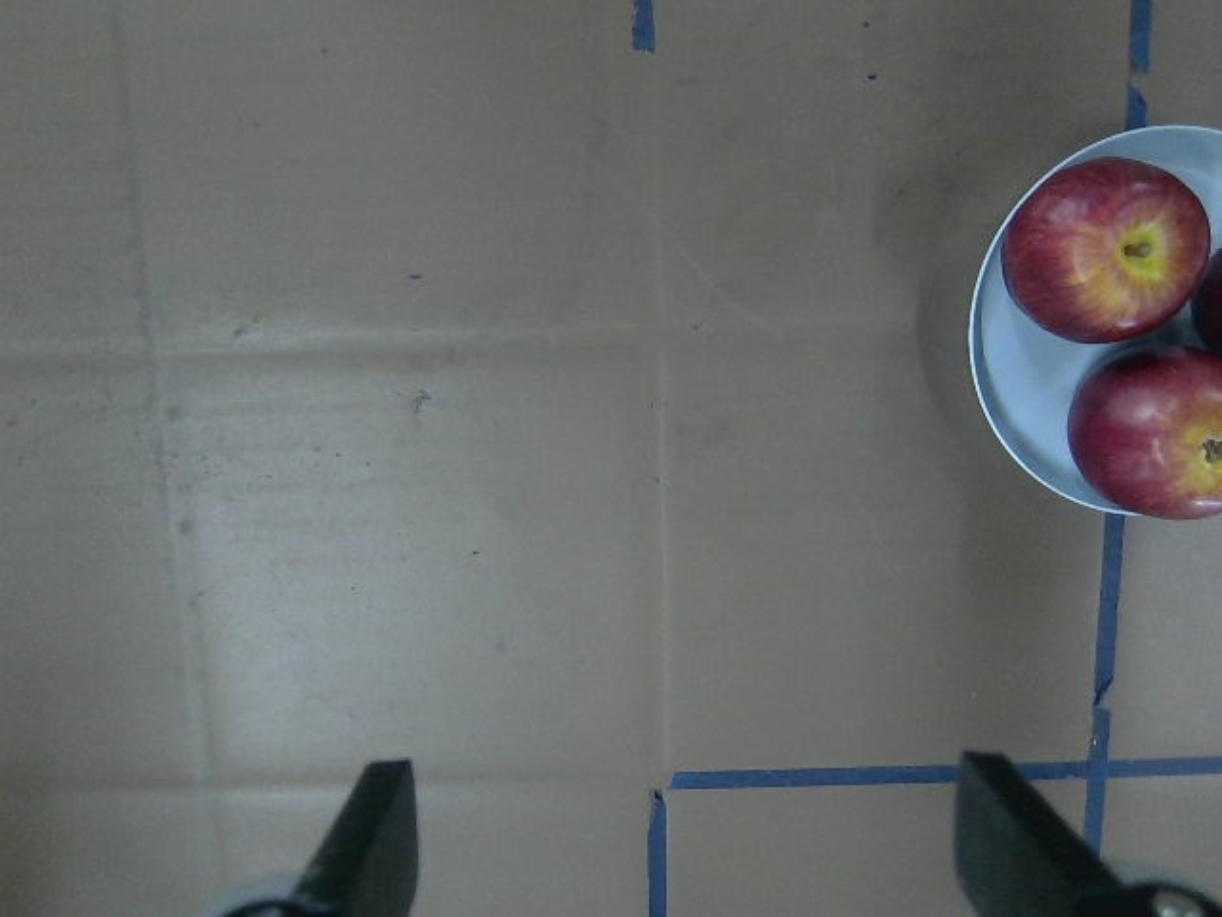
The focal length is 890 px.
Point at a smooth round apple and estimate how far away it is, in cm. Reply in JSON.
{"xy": [1104, 249], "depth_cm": 36.3}
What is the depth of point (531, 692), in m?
0.469
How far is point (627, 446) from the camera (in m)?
0.447
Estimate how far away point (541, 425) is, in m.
0.446
